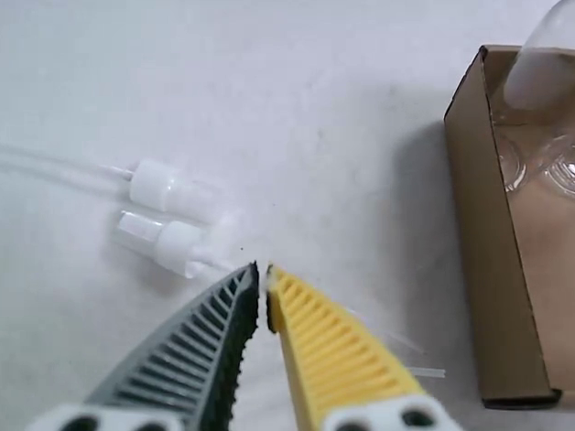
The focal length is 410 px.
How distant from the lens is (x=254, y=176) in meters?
0.267

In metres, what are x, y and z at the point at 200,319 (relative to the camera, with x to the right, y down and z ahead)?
(-0.023, 0.027, 0.107)

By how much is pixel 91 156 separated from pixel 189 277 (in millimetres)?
117

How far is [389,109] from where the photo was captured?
293 millimetres

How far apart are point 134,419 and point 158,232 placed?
170 millimetres

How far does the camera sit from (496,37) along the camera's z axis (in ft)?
1.059

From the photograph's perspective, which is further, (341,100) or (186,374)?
(341,100)

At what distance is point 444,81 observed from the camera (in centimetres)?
30.5

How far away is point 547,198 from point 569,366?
0.103 metres

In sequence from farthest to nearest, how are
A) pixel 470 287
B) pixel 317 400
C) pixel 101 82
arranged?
1. pixel 101 82
2. pixel 470 287
3. pixel 317 400

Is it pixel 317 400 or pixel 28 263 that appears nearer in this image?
pixel 317 400

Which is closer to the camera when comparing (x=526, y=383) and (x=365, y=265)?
(x=526, y=383)

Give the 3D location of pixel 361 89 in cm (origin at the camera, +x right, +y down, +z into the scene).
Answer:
(5.3, -9.1, 30.0)

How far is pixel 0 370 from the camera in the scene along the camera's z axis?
0.213 metres

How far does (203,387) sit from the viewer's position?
0.086 m

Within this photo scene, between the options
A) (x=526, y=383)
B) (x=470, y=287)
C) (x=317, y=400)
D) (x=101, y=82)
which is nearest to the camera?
(x=317, y=400)

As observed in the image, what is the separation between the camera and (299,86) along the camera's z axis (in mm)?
302

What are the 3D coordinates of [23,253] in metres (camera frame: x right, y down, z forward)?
(-0.156, 0.022, 0.245)

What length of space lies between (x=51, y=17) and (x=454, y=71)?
326 millimetres

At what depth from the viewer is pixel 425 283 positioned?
0.236 m

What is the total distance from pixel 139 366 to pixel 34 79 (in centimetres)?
30.2

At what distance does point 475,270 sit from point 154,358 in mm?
187

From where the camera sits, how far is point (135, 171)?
0.880 ft
